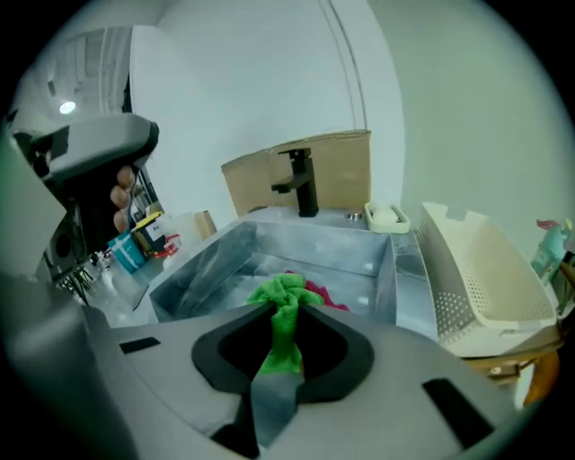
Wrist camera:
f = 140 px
- Along the camera's depth axis, how much farther is pixel (349,259) than the sink located at (400,270) (cm)?
- Roughly 15.7 cm.
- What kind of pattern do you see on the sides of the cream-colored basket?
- Rows of small holes
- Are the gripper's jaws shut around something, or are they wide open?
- The gripper is closed around a piece of green cloth.
- I'm checking: the green towel located at (283,292) further than 14 cm from the camera?
- No.
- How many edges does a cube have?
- A cube has 12 edges.
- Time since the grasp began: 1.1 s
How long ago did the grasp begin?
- 1.1 s
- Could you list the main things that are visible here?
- There is a metal sink with a black faucet, a green cloth, a red cloth, a sheet of cardboard, a cream basket, some bottles, and a hand holding another gripper.
